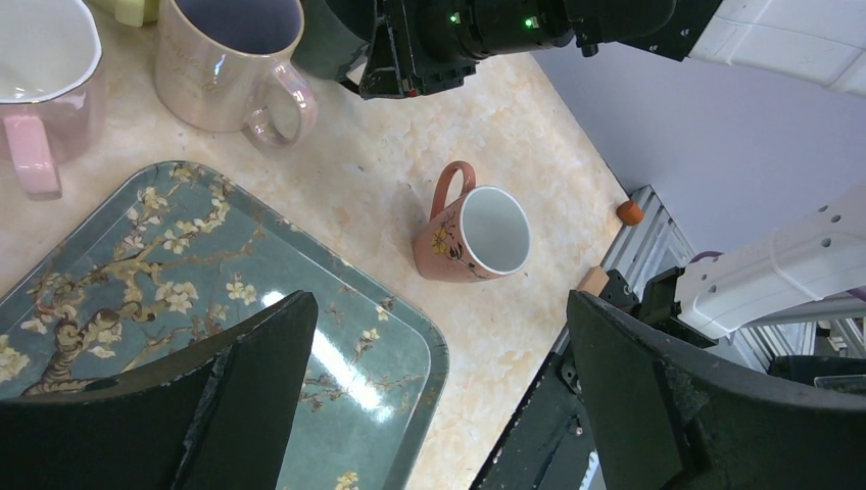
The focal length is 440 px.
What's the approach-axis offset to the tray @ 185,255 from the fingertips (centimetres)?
~12.7 cm
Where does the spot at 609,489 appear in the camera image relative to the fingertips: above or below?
Below
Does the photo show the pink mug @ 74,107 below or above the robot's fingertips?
Above
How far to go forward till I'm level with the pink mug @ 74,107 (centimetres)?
~12.9 cm
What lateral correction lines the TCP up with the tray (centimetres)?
Left: 19.4 cm
